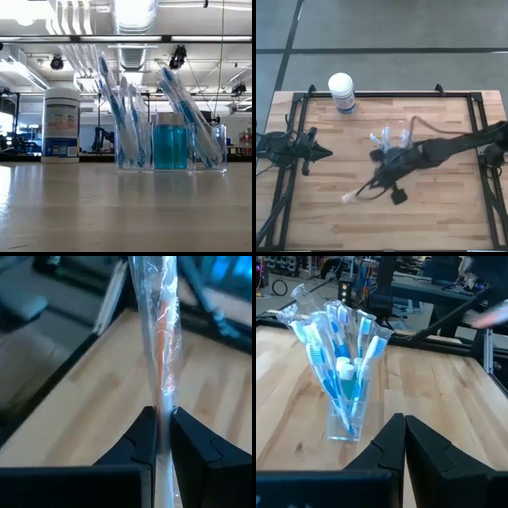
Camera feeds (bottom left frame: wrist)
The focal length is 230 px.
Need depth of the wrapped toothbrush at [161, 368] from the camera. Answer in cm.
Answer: 9.4 cm.
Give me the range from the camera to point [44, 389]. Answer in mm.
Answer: 388 mm.
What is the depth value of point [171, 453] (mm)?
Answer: 96 mm.
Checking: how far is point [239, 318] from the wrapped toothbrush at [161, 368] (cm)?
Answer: 43.4 cm.
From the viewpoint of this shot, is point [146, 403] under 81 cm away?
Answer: Yes.
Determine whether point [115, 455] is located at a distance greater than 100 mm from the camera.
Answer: No.
